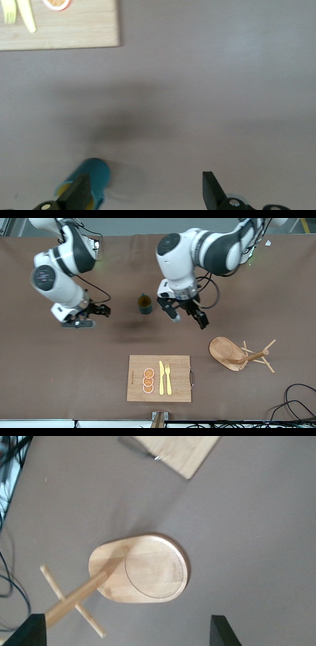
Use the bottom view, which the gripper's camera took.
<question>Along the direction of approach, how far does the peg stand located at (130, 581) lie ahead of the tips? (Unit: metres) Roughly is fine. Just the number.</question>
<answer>0.39</answer>
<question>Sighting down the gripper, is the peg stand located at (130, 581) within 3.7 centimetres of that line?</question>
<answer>no</answer>
